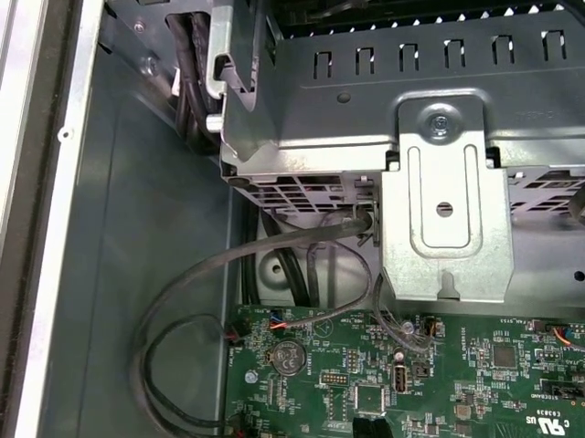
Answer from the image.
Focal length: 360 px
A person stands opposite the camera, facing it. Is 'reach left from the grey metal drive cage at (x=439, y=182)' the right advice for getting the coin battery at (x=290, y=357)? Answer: No
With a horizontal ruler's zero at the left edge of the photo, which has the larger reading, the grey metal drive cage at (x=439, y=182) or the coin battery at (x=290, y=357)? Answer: The grey metal drive cage
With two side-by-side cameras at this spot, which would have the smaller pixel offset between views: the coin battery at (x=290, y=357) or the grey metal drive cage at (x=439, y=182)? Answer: The coin battery
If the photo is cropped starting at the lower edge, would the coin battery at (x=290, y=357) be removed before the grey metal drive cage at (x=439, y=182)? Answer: Yes
